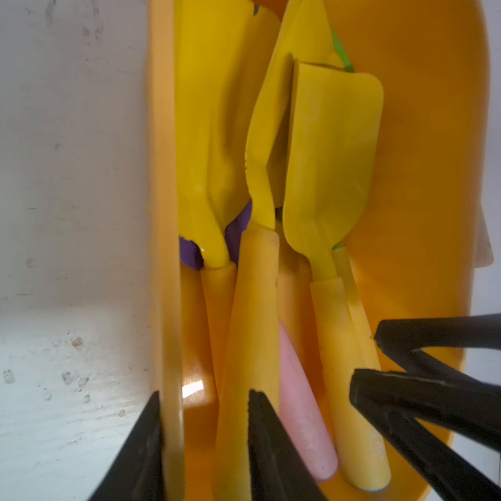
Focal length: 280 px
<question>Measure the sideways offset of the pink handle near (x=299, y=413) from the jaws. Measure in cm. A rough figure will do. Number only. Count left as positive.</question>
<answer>-4</answer>
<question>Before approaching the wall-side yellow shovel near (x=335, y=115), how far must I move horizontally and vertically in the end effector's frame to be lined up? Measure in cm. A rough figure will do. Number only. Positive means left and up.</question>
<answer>-6, 8</answer>
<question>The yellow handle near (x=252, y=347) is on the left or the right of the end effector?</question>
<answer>right</answer>
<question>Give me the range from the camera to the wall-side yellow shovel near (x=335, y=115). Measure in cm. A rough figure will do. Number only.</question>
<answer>14</answer>
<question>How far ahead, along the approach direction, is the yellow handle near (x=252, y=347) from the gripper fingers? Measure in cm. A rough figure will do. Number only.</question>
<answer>3</answer>
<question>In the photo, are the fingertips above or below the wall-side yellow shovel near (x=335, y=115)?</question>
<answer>below</answer>
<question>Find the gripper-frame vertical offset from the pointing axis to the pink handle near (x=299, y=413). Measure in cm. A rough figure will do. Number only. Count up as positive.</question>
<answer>-5</answer>
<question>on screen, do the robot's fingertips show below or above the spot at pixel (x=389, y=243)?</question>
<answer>below</answer>
